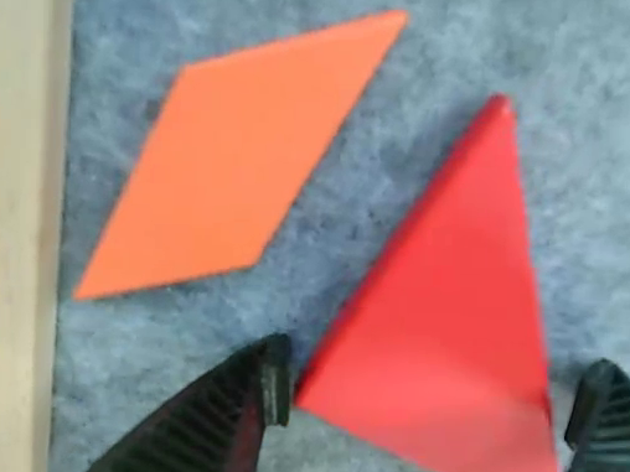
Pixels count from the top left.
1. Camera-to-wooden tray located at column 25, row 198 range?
0.095 meters
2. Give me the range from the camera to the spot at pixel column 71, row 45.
0.094 meters
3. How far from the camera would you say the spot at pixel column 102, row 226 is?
0.106 meters
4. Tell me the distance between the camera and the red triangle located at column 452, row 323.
0.101 meters
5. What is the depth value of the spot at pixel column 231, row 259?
0.098 meters
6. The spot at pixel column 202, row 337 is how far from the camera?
0.114 meters
